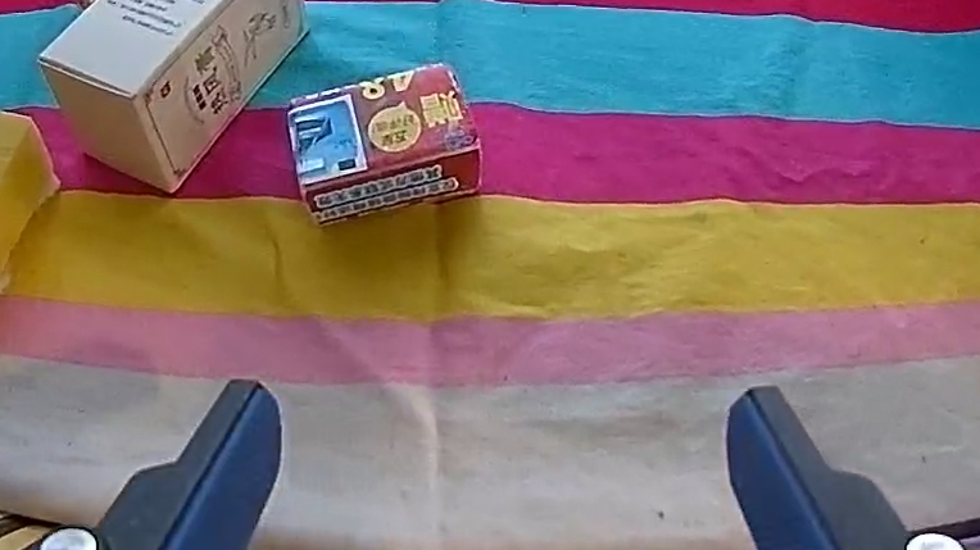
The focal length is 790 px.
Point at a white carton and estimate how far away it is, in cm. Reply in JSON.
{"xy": [169, 54], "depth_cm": 23.8}
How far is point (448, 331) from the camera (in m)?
0.241
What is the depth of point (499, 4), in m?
0.335
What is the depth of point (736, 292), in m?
0.255
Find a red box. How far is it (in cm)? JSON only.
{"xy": [390, 141], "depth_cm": 24.7}
